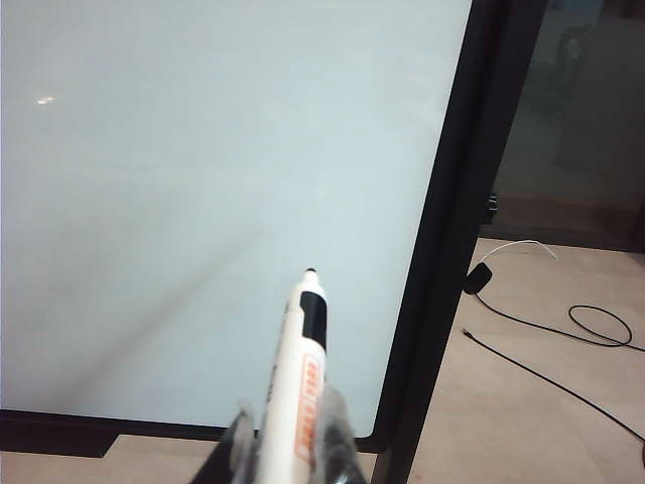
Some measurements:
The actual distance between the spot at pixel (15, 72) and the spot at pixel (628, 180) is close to 2.80 m.
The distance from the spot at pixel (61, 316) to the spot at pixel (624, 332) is 2.06 m.
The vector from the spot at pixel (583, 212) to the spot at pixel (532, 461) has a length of 1.72 m.
